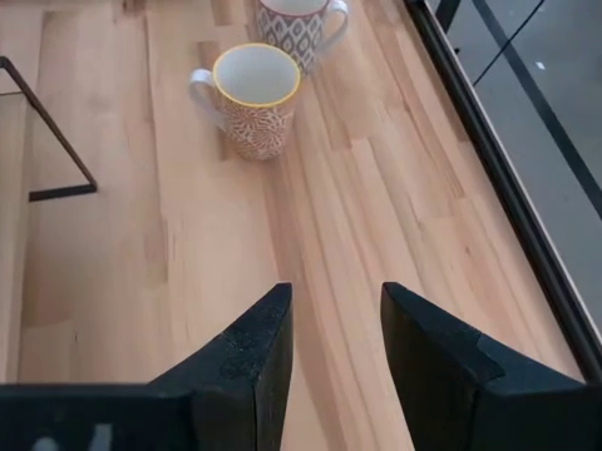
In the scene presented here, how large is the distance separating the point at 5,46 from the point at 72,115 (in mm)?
154

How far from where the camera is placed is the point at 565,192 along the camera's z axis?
1.589 meters

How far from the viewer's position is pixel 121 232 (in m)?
0.433

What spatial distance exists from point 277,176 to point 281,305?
399mm

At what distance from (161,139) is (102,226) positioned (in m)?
0.125

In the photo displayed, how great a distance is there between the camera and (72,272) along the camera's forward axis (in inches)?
16.13

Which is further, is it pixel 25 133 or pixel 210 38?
pixel 210 38

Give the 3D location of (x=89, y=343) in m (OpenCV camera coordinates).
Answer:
(-0.197, 0.111, 0.380)

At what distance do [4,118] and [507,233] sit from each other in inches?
19.66

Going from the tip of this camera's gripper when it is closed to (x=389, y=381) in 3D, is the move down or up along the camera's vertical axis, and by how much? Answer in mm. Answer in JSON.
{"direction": "down", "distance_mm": 130}

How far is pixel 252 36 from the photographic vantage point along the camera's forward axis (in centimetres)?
58.3

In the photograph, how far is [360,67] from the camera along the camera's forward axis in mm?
574

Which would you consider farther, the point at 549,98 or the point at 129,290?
the point at 549,98

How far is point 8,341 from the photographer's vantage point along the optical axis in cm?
23.9

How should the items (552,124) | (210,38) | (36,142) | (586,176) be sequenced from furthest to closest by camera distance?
(552,124) > (586,176) > (210,38) > (36,142)

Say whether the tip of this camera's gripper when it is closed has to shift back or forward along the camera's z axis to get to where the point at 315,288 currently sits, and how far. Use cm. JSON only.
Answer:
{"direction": "forward", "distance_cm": 31.5}

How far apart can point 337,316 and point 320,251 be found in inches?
2.86

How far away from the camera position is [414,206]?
47.9 cm

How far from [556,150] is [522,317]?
61.32 inches

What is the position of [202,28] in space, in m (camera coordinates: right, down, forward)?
(-0.140, -0.280, 0.583)

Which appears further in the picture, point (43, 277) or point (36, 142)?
point (36, 142)

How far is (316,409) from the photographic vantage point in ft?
1.224

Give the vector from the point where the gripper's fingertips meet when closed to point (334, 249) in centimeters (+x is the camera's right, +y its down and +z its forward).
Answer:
(2.5, 0.7, 33.6)

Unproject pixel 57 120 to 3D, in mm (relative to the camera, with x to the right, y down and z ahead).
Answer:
(-292, -125, 490)

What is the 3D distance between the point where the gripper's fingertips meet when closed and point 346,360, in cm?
30.8

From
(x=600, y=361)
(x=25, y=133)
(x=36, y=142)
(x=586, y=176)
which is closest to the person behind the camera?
(x=25, y=133)

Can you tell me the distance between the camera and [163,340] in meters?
0.388
